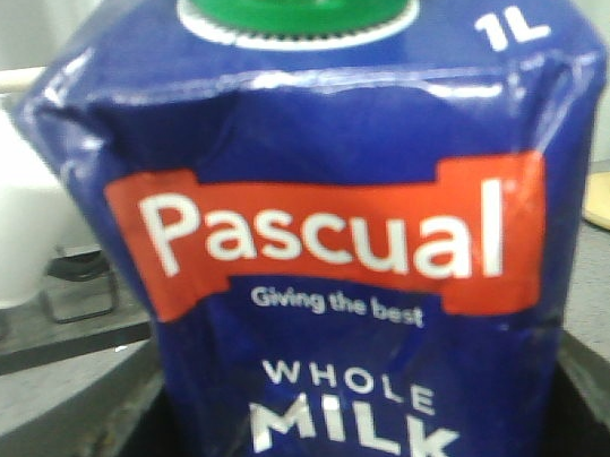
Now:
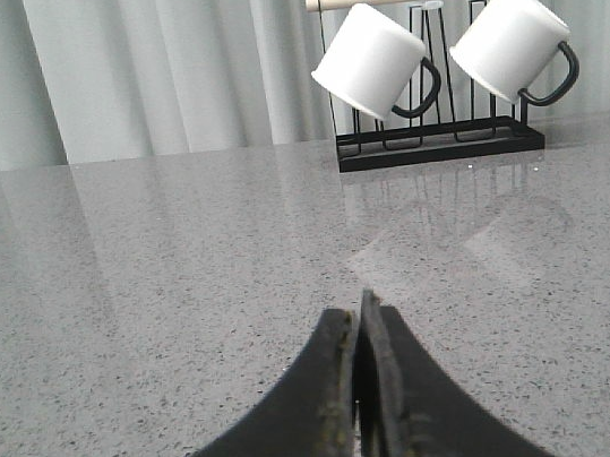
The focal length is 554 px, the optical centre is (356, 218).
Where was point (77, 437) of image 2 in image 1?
out of view
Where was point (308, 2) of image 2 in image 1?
out of view
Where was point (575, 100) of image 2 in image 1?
hidden
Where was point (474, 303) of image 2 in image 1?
out of view
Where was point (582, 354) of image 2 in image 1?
out of view
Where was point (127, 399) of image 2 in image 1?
out of view
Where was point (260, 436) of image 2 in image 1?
on the gripper
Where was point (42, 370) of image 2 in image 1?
out of view
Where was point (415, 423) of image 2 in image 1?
on the gripper
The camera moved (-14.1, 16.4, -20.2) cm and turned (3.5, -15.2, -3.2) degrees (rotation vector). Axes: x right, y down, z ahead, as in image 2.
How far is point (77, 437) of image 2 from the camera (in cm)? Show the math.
Same point in image 1: out of view, so can't triangulate
Estimated depth ≈ 24.8 cm
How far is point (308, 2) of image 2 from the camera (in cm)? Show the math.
Same point in image 1: out of view, so can't triangulate
Estimated depth ≈ 60.0 cm
